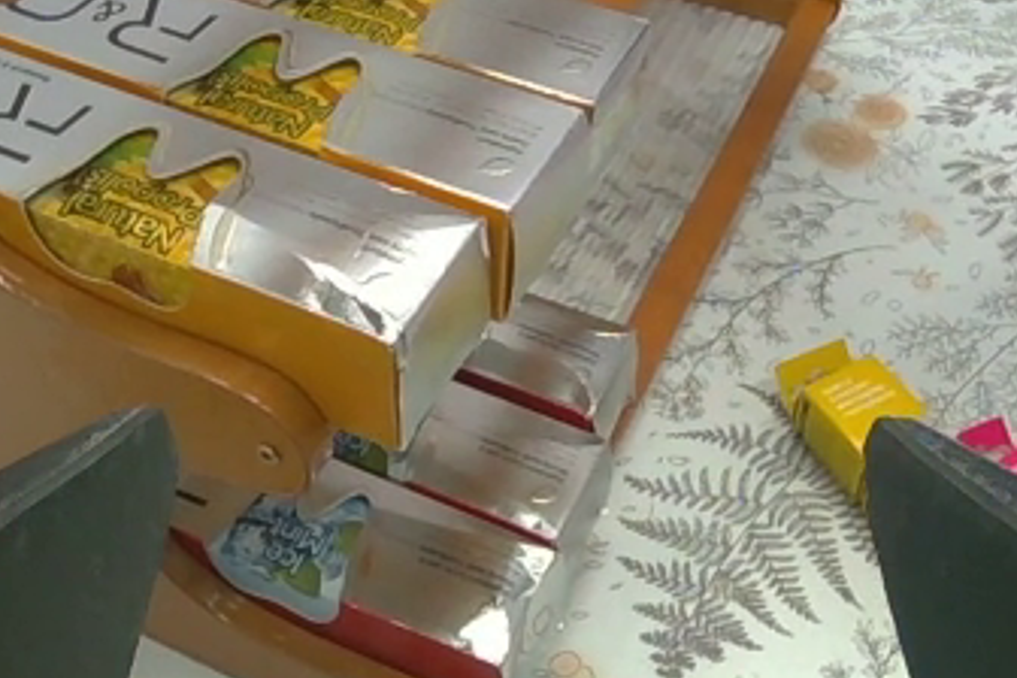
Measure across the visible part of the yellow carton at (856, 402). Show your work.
Physical span ≈ 4.5 cm
Opposite edges: (809, 445), (892, 370)
Apparent span = √((892 − 809)² + (445 − 370)²) = 112 px
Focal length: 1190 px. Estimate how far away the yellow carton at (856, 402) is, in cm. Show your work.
Distance from the camera = focal length × physical span / apparent span = 1190 × 4.5 / 112 = 47.8 cm
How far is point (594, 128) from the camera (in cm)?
32.6
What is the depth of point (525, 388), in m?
0.423
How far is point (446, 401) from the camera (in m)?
0.417
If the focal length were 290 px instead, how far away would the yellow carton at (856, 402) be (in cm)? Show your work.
Distance from the camera = focal length × physical span / apparent span = 290 × 4.5 / 112 = 11.7 cm
